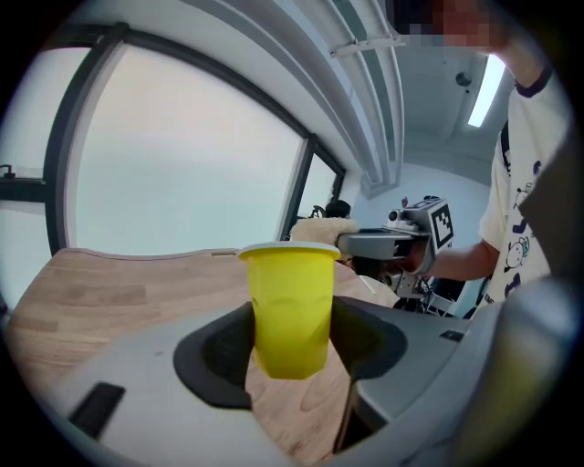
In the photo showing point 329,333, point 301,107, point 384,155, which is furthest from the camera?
point 384,155

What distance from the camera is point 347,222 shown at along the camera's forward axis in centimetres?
17.4

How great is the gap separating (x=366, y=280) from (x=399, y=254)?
2.213ft

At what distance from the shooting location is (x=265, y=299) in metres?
0.07

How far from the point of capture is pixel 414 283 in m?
0.15

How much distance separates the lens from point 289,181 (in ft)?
4.10

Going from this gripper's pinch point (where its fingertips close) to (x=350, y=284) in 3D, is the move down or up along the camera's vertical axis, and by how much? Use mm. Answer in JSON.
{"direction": "down", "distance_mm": 217}

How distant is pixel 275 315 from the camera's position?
6.7cm

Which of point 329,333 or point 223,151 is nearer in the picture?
point 329,333

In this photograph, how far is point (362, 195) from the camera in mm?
2153

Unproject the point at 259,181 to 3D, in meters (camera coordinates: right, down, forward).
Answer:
(-0.236, -0.376, 1.015)

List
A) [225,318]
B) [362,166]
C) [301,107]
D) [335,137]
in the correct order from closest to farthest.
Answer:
[225,318], [301,107], [335,137], [362,166]

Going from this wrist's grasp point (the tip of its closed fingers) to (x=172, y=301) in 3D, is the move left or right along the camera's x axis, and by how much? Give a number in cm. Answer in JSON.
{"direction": "left", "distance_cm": 29.1}

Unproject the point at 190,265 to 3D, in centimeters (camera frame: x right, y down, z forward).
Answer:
(-34.9, 12.7, 41.1)

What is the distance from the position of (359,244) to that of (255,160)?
3.242ft

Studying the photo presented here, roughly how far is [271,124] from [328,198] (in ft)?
3.93

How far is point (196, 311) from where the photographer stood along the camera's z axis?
0.840 ft

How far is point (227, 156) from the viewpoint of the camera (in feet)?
2.54

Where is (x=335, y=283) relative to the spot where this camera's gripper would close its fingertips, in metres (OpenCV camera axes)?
(0.201, 0.196, 0.488)

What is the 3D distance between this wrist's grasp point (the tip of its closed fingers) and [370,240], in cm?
10.9

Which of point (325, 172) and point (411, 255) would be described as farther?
point (325, 172)

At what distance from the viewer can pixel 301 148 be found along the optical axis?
1.20 meters

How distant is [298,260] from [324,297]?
0.095 feet

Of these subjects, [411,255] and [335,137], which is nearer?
[411,255]

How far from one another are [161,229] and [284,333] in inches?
36.06

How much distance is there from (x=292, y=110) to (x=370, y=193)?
2.20 metres

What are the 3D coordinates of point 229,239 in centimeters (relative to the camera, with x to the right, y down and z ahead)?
(-45.3, 7.4, 97.7)
